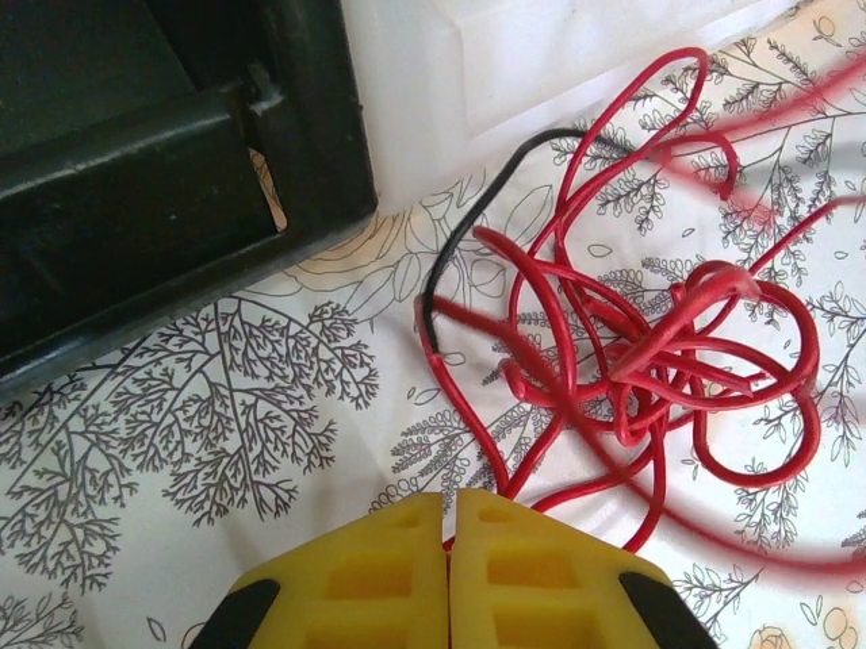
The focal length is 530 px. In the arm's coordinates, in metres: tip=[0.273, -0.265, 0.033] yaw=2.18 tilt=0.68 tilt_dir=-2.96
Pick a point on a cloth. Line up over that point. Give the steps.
Cloth: at (241, 431)
Going straight down, the gripper lands at: (419, 501)
Error right in the picture: about -0.036 m
Error up in the picture: about 0.015 m
Picture right, in the arm's axes = (cos(yaw), sin(yaw)) = (cos(2.18), sin(2.18)) = (-0.572, 0.820)
Picture up, in the arm's axes = (-sin(yaw), cos(yaw)) = (-0.820, -0.572)
Move = error right * picture right + error up * picture up = -0.036 * (-0.572, 0.820) + 0.015 * (-0.820, -0.572) = (0.008, -0.038) m
Goal = tip + move = (0.273, -0.265) + (0.008, -0.038) = (0.281, -0.303) m
Distance to move = sqrt(0.008^2 + (-0.038)^2) = 0.039 m
Lined up to begin with (within 0.02 m)? 0.039 >= 0.02, so no
